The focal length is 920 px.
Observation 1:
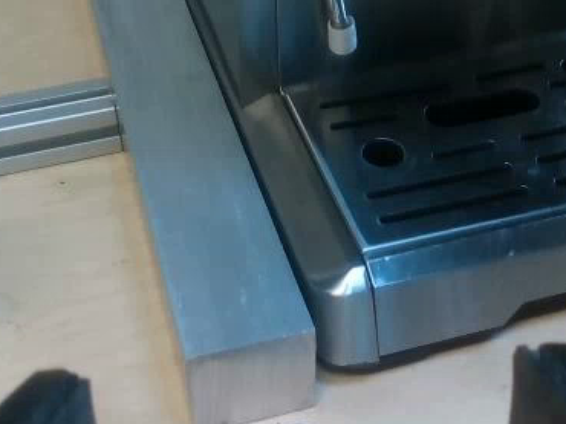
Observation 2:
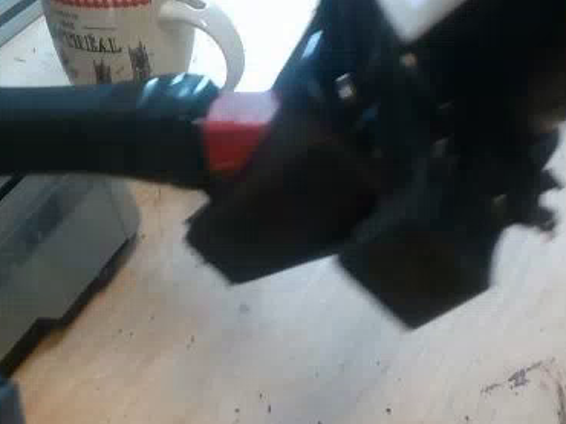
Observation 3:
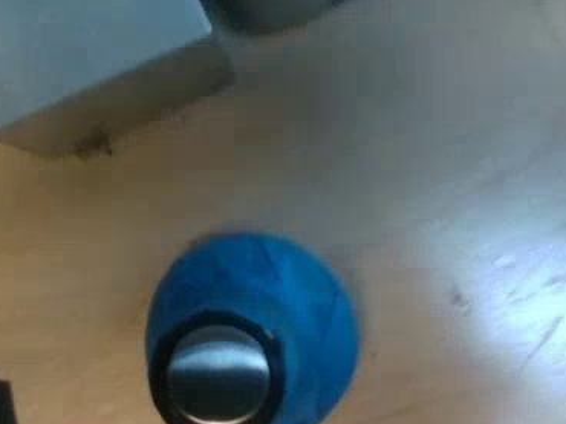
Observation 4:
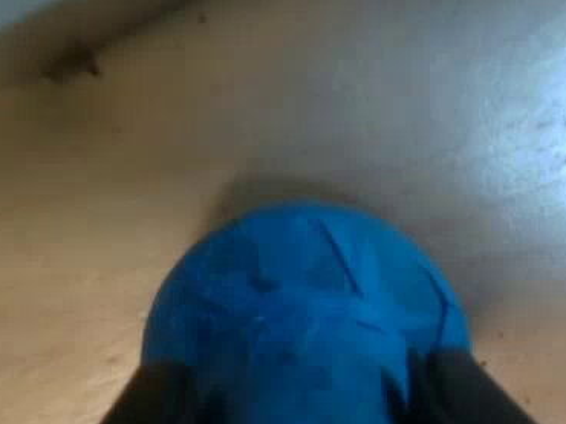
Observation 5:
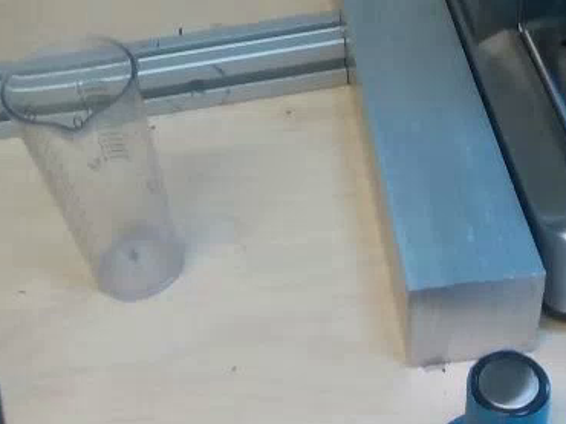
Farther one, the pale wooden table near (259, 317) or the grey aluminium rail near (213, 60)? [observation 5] The grey aluminium rail
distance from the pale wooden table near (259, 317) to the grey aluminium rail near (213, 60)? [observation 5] About 16.1 cm
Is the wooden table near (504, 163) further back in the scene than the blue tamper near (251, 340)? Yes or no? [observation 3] Yes
